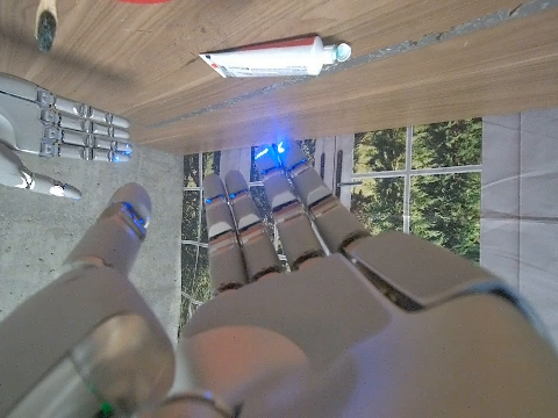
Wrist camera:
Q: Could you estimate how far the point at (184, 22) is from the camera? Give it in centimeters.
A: 30.3 centimeters
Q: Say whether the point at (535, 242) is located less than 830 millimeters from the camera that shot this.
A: yes
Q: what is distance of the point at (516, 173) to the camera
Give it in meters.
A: 0.462 meters
